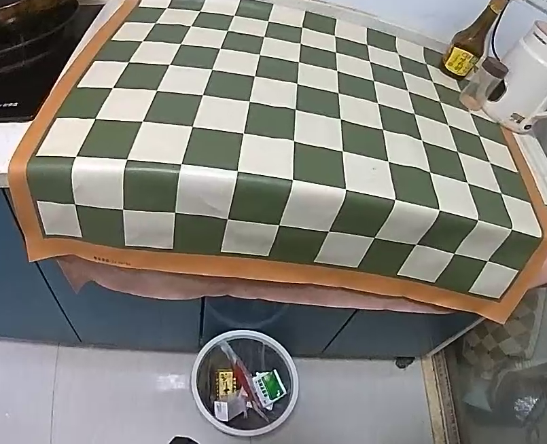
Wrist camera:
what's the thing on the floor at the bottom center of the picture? a round trash bin
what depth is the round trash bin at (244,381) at 0.960 m
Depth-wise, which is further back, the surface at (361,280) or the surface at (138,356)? The surface at (138,356)
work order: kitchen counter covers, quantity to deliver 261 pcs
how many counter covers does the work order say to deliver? 261 pcs
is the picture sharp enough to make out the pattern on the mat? yes, it's a bit soft but the checks are easy to make out.
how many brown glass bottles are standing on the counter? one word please one
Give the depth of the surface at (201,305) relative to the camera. 0.867 m
